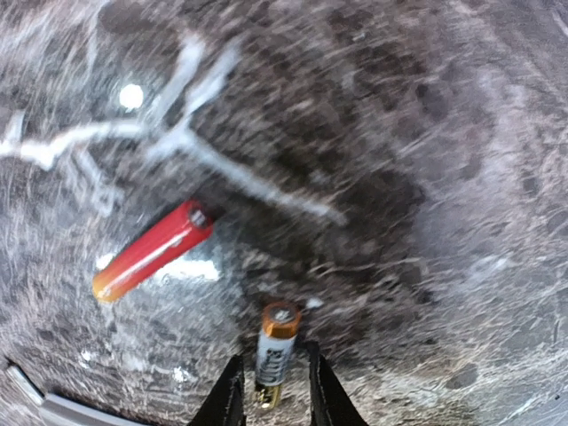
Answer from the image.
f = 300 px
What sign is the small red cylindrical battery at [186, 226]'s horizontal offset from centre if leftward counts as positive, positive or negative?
positive
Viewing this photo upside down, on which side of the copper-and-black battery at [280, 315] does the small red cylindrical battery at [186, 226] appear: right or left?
right
